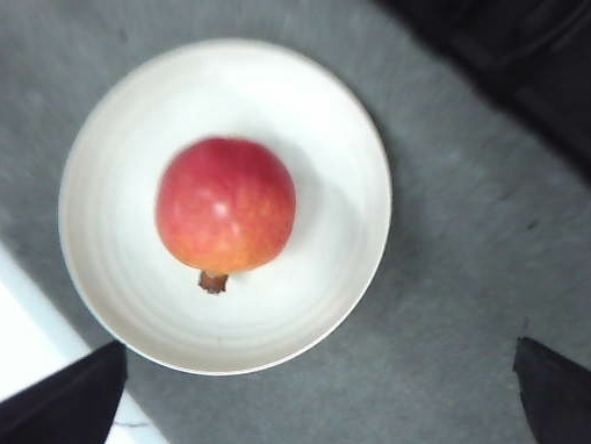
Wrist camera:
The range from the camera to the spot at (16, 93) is 37.9 cm.
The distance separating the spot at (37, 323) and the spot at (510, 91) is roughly 33.3 cm.
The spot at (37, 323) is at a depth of 35.1 cm.
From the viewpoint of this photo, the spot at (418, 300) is 32.6 cm away.
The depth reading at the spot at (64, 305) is 35.1 cm.
